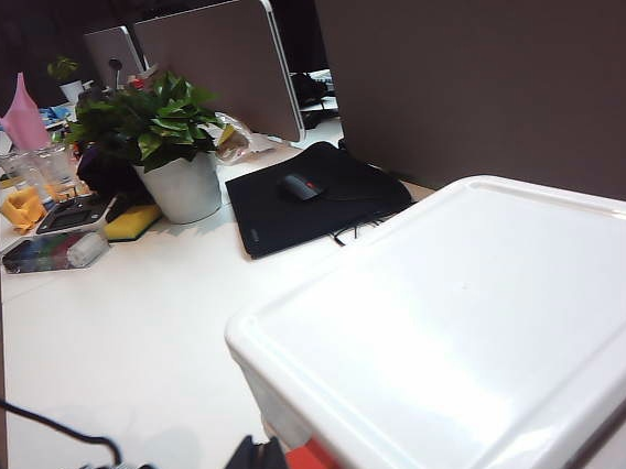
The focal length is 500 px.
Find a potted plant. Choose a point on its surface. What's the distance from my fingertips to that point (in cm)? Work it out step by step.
Where the fingertips would meet: at (262, 457), depth ≈ 9.6 cm
Potted plant: at (154, 129), depth ≈ 87.1 cm
Ahead = object depth − fingertip depth = 87.1 − 9.6 = 77.5 cm
Right of the fingertips ≈ -25.8 cm
Down from the fingertips ≈ -26.8 cm
Distance = √(ahead² + right² + down²) = √(77.5² + (-25.8)² + (-26.8)²) = 86.0 cm
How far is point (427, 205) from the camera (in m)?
0.261
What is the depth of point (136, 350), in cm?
67.3
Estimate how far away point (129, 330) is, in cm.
71.9
